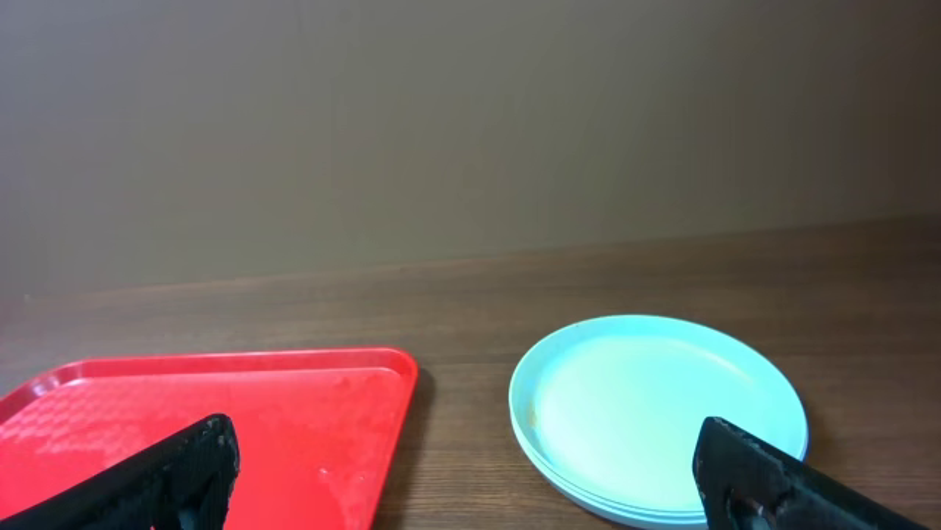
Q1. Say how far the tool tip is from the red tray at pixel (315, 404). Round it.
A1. The fingertips are 34 cm from the red tray.

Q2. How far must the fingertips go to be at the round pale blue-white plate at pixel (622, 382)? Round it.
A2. The gap is 30 cm.

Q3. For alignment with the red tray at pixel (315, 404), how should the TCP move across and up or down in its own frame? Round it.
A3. Shift 13 cm left and 20 cm down.

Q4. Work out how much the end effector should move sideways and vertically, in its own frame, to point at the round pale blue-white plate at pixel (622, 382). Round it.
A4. Go 12 cm right and 16 cm down.

